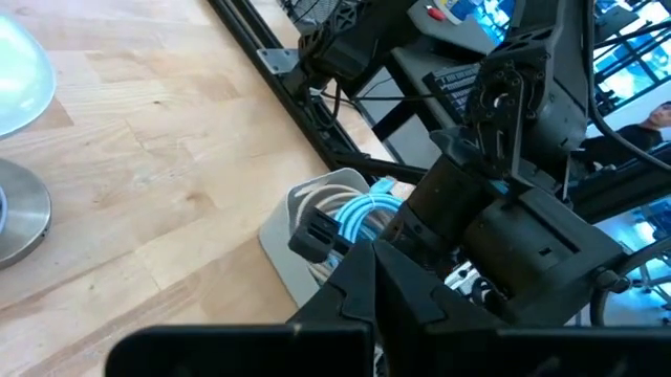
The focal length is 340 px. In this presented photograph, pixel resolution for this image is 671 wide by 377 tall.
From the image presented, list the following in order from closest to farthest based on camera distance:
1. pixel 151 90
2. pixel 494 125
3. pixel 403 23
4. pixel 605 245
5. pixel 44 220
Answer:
pixel 605 245
pixel 494 125
pixel 44 220
pixel 151 90
pixel 403 23

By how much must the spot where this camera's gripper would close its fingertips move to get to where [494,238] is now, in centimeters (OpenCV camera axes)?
(8.3, 0.9, 9.2)

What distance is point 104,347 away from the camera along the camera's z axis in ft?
0.869

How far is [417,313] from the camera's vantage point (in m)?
0.063

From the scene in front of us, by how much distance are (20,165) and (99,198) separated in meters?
0.061

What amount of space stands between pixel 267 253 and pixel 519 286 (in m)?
0.278

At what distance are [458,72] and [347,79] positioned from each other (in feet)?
1.658

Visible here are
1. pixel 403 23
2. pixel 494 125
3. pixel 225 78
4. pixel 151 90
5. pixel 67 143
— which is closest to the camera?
pixel 494 125

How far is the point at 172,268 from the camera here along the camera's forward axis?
0.326 m

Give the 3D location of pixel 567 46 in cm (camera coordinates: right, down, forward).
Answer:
(15.3, -9.7, 22.3)

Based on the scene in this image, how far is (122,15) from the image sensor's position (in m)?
0.444

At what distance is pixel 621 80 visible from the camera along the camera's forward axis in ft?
10.052

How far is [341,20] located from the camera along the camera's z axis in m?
0.462

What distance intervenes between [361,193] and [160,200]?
220 millimetres

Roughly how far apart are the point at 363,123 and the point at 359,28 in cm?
23.9

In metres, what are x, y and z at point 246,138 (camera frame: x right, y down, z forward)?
(-0.127, -0.074, 0.472)

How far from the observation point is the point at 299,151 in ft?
1.729

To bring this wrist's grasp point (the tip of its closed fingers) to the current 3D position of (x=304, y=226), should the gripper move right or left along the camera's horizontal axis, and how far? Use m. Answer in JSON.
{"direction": "left", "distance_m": 0.038}

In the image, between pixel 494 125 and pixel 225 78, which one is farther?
pixel 225 78

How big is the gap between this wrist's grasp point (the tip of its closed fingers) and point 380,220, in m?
0.291

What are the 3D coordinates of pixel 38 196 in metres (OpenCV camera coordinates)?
(-0.245, 0.004, 0.274)

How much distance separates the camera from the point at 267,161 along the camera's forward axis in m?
0.474

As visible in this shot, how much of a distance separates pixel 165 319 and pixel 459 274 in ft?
1.147

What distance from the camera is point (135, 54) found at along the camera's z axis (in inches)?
16.77

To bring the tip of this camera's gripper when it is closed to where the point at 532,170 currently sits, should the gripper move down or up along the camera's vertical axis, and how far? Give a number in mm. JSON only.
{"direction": "up", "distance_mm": 34}

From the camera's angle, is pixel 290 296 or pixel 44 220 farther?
pixel 290 296
